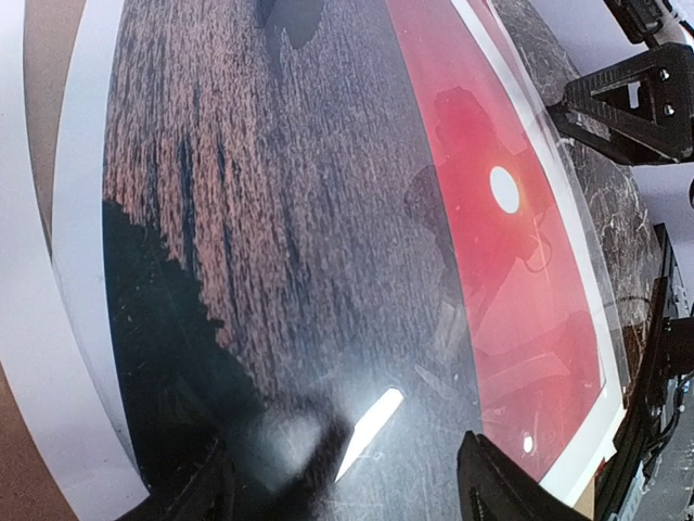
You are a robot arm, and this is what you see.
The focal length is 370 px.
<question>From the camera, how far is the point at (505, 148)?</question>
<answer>It's roughly 19.3 centimeters from the lens.</answer>
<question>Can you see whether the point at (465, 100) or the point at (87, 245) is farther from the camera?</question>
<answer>Probably the point at (465, 100).</answer>
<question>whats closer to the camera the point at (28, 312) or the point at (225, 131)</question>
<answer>The point at (28, 312).</answer>
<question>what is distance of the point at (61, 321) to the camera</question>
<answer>About 8.2 centimeters from the camera.</answer>
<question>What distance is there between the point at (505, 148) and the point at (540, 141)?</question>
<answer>~5.2 centimeters</answer>
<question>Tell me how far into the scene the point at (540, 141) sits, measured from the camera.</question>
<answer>22.0 centimeters from the camera.</answer>
